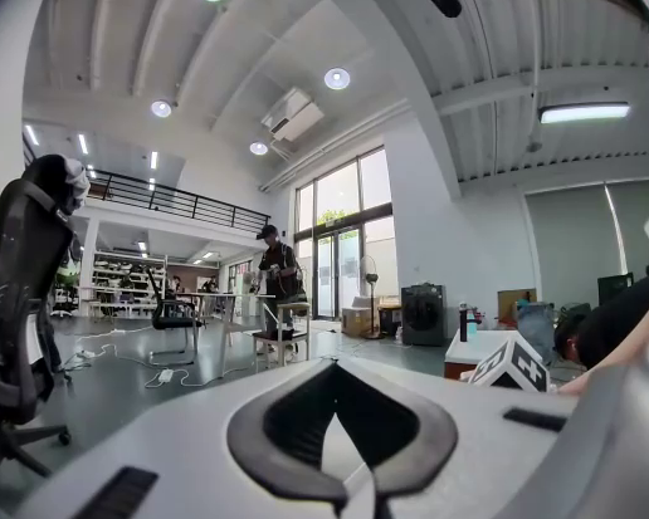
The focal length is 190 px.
point (481,234) observed depth = 8.8ft
larger camera distance point (440,136) or point (326,248) = point (326,248)
proximity winner point (263,155) vs point (364,98) = point (364,98)
point (258,138) depth estimate = 18.9ft
distance camera to point (471,240) = 9.2ft
range point (263,155) to point (440,136) = 20.5ft
point (258,138) → point (471,240) length = 22.4ft
